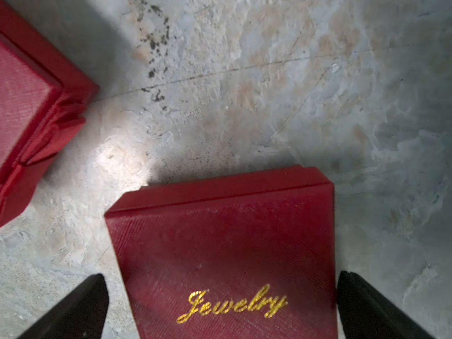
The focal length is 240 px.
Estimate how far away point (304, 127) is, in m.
0.111
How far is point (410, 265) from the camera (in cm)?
12.5
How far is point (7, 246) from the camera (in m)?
0.133
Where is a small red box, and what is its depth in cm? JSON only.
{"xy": [223, 246], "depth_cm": 8.9}
